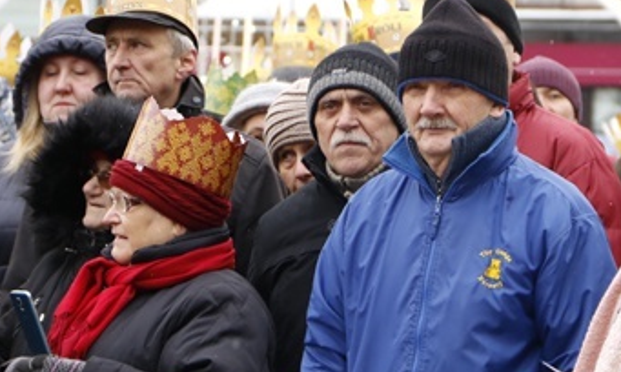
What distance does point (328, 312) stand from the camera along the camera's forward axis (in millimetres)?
8272

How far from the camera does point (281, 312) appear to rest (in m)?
9.16

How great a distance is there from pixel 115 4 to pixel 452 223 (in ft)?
9.28

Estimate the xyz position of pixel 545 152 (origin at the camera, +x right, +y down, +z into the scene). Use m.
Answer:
(0.67, -0.10, 9.96)

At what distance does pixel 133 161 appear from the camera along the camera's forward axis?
28.6 feet

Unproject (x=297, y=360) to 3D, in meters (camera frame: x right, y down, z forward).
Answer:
(-0.03, 0.45, 9.06)

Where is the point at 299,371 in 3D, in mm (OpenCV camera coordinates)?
(-28, 474, 8963)

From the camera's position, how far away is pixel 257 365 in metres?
8.41

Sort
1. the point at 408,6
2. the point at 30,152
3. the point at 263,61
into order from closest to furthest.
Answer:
the point at 30,152, the point at 408,6, the point at 263,61

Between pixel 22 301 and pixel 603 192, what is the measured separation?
2135 mm

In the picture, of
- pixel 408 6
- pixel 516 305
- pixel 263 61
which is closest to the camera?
pixel 516 305

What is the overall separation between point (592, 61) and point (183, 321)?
35737 millimetres

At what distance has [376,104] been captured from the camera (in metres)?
9.33

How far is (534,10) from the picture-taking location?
45.2 m

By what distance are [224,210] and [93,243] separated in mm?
637

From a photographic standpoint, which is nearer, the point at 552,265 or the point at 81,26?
the point at 552,265

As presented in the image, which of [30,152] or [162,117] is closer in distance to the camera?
[162,117]

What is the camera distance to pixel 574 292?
7802 millimetres

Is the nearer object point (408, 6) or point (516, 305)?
point (516, 305)

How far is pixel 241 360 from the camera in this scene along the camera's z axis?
8.33 metres

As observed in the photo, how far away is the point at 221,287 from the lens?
8.50 meters

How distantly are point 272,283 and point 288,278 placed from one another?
0.08 m

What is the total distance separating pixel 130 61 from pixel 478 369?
2.59m
